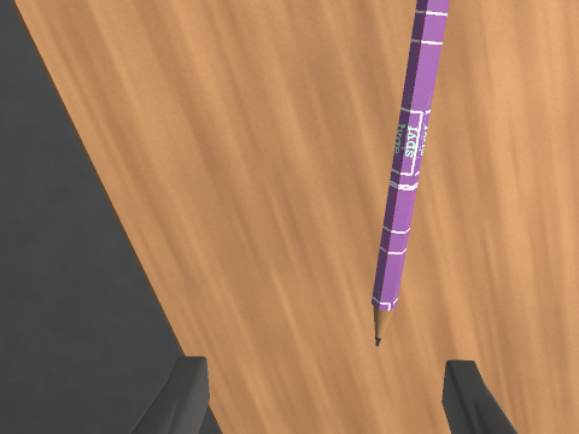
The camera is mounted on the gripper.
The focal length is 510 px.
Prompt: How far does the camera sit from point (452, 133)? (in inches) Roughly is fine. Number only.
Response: 5

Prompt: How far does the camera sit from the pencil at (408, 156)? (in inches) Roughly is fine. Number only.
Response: 5

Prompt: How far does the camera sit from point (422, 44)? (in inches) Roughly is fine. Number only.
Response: 5

